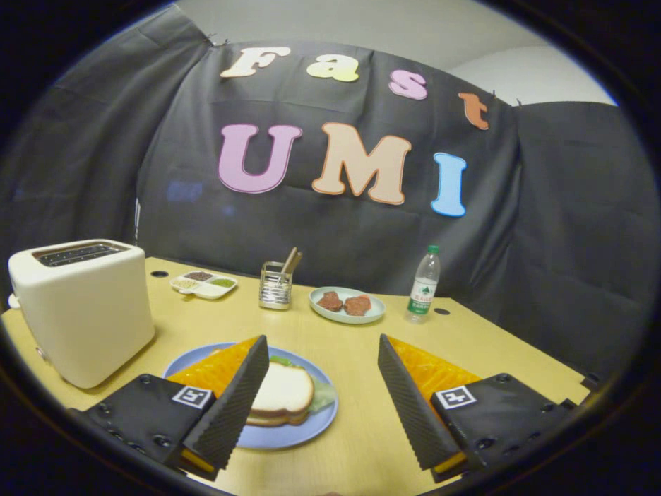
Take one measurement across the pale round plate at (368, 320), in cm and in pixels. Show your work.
Real size ≈ 20.4 cm
Edge pixels: (309, 298), (383, 313)
Apparent size = √((383 - 309)² + (313 - 298)²) = 76 px
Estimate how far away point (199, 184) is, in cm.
75.8
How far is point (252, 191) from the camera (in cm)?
80.2
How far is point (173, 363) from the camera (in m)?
0.205
